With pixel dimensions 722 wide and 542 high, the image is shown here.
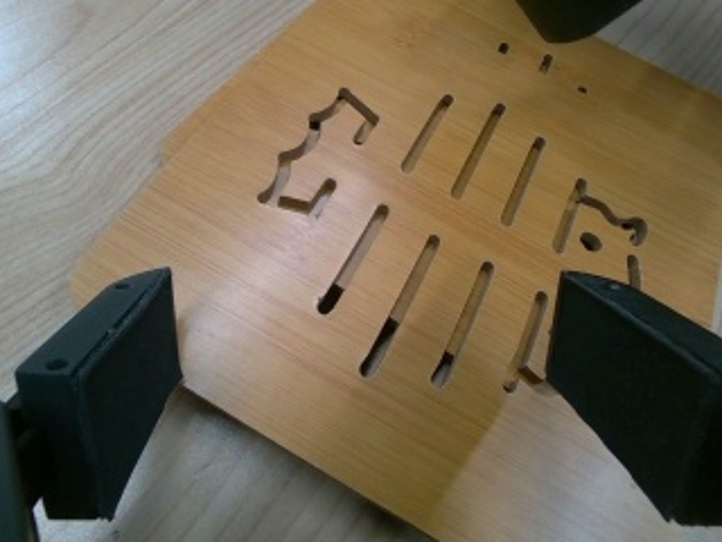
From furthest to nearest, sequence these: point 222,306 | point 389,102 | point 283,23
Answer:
point 283,23 > point 389,102 > point 222,306

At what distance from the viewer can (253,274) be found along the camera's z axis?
103 millimetres

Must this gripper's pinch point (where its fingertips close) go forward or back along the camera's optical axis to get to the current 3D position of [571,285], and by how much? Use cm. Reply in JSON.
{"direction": "back", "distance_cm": 2.6}

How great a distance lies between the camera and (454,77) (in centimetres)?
15.8

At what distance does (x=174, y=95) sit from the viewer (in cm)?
14.3

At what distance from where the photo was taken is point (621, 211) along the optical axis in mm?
151

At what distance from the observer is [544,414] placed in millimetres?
105

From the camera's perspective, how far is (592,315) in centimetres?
8.4

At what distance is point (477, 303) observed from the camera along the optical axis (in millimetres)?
117

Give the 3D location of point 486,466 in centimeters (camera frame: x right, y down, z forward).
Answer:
(2.4, 3.8, 9.8)

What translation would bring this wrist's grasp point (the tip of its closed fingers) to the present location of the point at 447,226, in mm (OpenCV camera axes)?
(23, -19, 18)

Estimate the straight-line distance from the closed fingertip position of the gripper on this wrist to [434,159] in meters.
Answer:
0.049

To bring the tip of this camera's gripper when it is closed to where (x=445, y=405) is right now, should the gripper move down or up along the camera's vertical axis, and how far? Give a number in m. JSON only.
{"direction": "down", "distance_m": 0.020}

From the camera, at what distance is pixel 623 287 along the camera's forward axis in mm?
85

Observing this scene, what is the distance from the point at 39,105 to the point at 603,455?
6.58 inches

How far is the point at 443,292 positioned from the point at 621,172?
84 millimetres

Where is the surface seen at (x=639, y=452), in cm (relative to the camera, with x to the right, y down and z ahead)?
(4.1, 2.7, 7.5)

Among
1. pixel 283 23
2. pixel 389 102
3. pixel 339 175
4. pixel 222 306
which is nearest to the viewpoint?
pixel 222 306

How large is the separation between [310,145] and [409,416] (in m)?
0.074

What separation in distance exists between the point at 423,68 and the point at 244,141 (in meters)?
0.067

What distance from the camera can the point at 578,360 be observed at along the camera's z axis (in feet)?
0.286

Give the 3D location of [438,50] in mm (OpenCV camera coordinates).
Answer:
(25, -72, 162)

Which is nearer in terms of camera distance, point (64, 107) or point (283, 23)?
point (64, 107)

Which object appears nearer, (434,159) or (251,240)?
(251,240)

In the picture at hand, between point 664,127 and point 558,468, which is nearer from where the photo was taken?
point 558,468

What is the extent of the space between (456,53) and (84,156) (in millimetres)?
120
